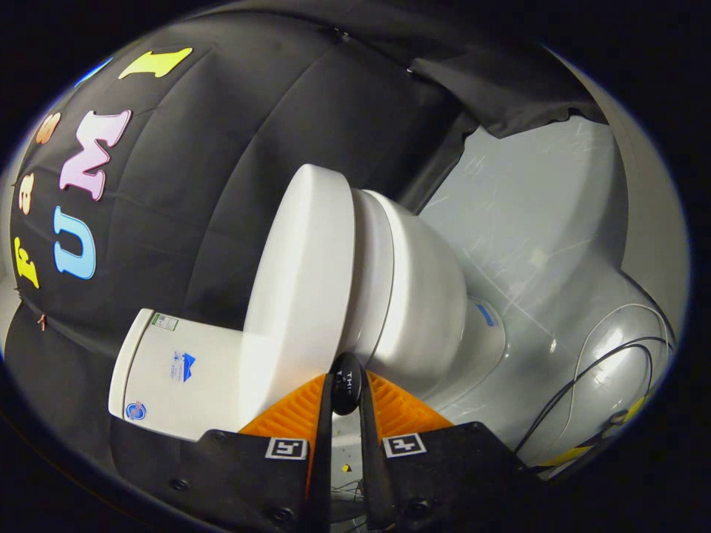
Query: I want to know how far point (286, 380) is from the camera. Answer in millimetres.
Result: About 142 millimetres
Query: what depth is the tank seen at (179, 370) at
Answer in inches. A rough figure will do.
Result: About 13 inches
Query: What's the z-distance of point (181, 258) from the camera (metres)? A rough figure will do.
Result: About 0.63 metres
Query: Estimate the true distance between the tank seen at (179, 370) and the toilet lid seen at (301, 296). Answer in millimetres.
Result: About 416 millimetres
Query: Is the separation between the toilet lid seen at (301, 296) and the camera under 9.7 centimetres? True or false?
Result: False
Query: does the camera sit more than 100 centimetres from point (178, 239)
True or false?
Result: False
